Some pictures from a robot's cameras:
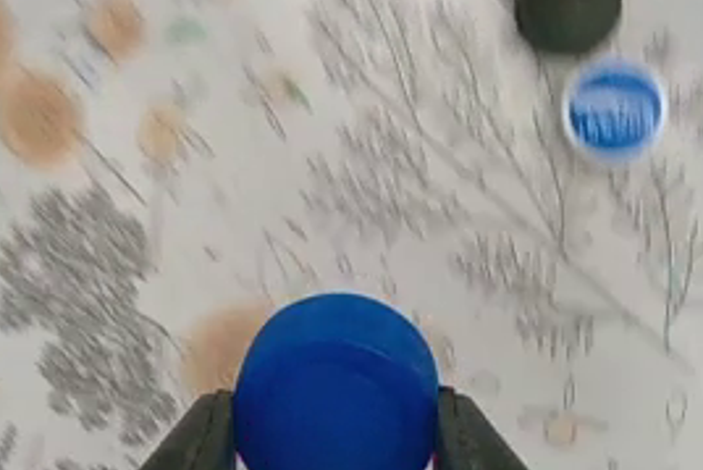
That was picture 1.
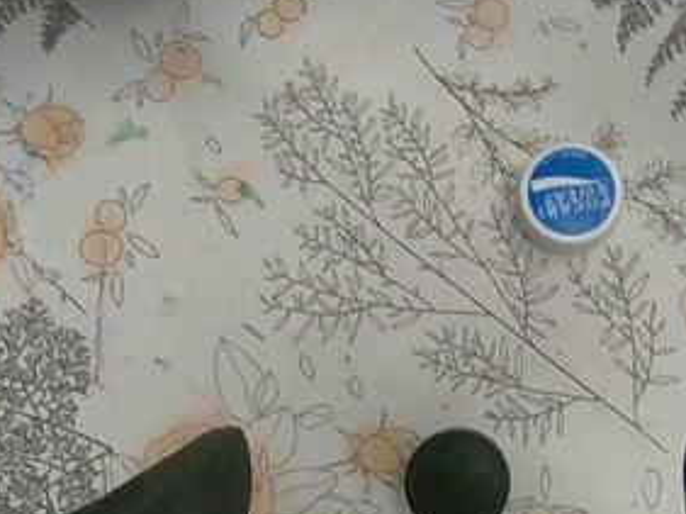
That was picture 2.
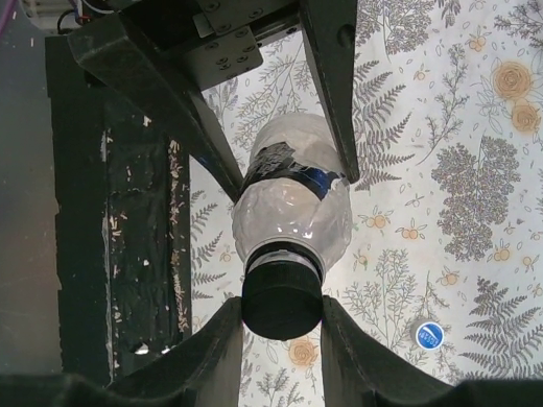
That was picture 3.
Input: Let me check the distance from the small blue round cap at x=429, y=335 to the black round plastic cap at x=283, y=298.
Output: Straight line: 310 mm.
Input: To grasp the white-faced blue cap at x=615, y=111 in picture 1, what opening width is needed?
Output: Something like 27 mm.
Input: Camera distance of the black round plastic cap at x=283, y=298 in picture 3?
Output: Around 139 mm.
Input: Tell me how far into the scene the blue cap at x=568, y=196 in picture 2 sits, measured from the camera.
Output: That's 266 mm.
